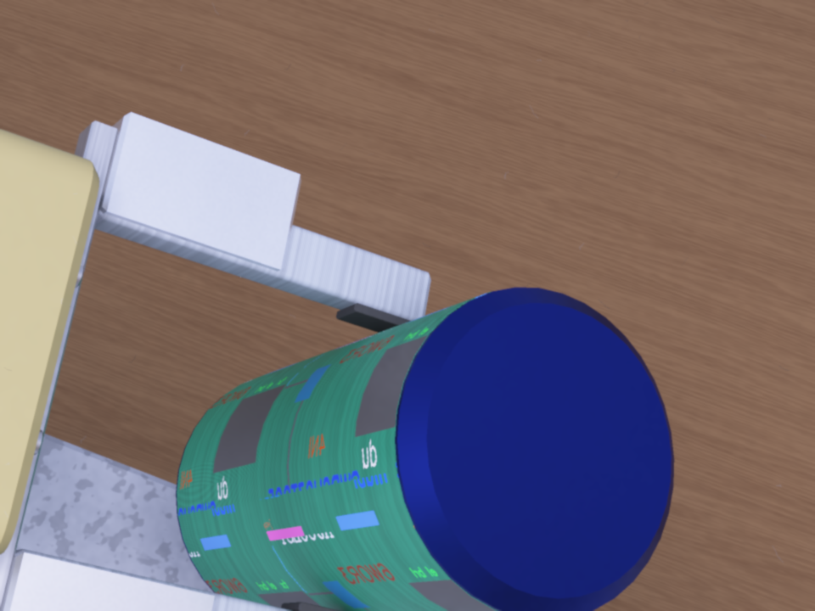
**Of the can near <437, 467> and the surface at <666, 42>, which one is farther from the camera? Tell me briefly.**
The surface at <666, 42> lies farther out.

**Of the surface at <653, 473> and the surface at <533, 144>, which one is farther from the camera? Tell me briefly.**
The surface at <533, 144> lies farther out.

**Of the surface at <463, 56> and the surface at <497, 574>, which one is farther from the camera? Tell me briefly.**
The surface at <463, 56> lies farther out.

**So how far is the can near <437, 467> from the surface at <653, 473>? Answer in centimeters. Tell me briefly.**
Straight line: 5.1 centimetres.

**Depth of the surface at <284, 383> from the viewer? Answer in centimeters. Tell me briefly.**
Close to 35.4 centimetres.

